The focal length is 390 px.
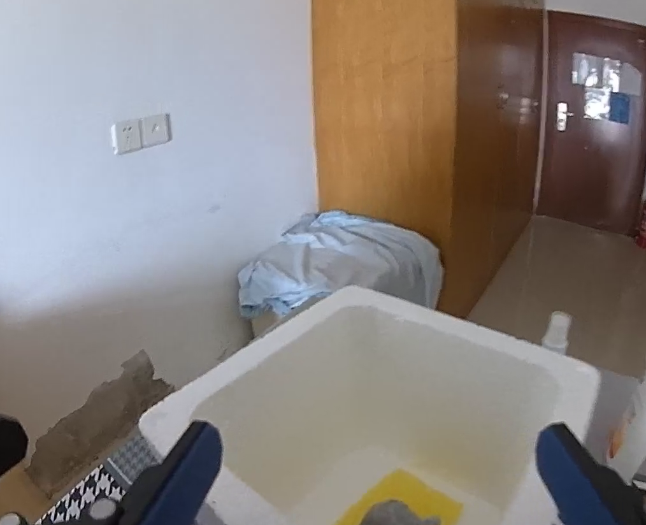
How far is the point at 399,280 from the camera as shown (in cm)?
124.4

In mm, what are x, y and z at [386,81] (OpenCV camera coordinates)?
(205, -657, 1290)

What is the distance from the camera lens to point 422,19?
1118 millimetres

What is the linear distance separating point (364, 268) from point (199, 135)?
674 mm

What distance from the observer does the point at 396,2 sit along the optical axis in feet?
3.74

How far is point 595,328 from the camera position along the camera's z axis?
1.64m

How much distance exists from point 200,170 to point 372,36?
0.76 m

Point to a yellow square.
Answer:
(396,496)

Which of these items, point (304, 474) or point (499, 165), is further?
point (499, 165)

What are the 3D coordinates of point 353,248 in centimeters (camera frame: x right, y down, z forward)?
(10.7, -5.0, 135.9)

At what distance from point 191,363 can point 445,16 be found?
144.4 centimetres

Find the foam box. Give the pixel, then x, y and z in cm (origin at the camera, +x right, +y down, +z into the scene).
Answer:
(262, 391), at (-3.5, 7.1, 20.8)

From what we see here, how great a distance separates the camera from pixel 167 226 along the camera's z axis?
1110mm

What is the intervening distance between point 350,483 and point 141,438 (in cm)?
23.7

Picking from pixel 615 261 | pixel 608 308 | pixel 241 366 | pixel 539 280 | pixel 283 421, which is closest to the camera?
pixel 241 366

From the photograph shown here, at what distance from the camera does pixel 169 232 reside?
1122 millimetres

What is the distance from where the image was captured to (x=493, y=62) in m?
1.45

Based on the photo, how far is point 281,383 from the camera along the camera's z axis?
8.59 inches

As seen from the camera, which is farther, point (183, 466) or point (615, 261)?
point (615, 261)
